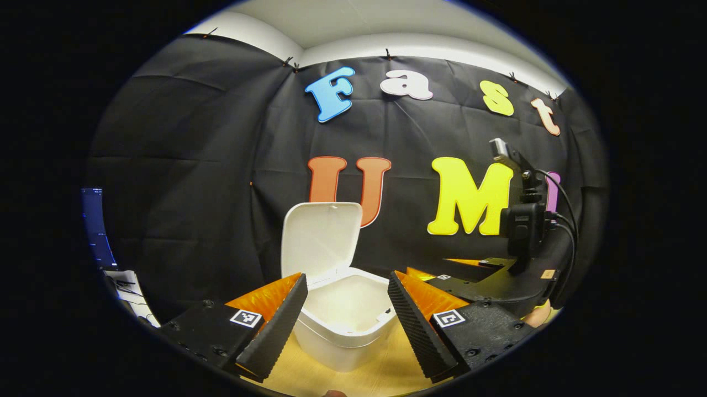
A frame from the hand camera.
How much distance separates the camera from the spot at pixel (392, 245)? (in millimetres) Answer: The spot at pixel (392, 245) sits about 564 mm away.
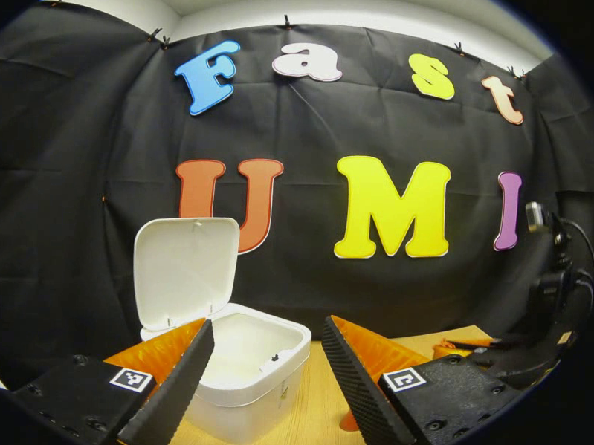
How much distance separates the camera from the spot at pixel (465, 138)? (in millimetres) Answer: The spot at pixel (465, 138) sits about 564 mm away.
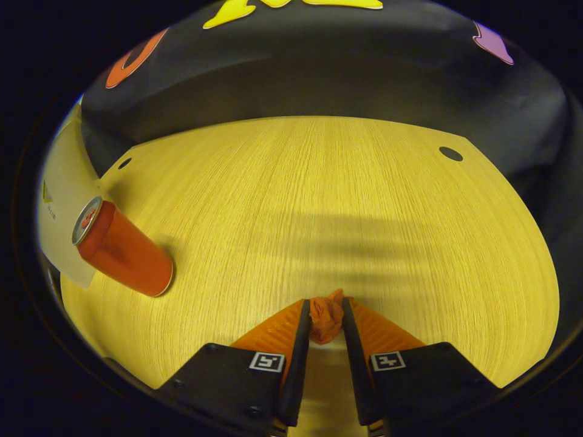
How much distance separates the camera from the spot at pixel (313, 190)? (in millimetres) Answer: The spot at pixel (313, 190) sits about 263 mm away.
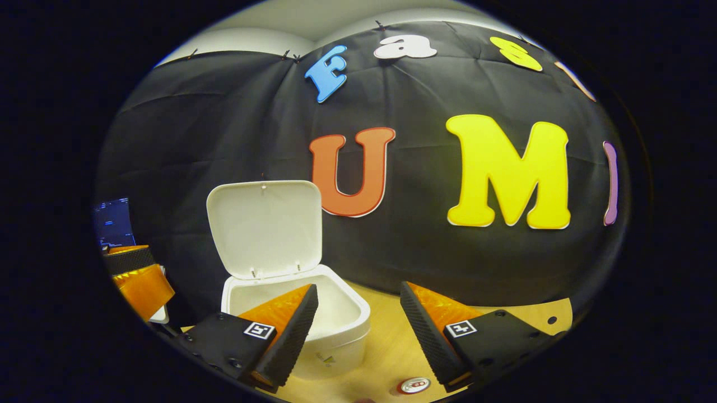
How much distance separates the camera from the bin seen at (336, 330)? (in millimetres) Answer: The bin seen at (336, 330) sits about 167 mm away.
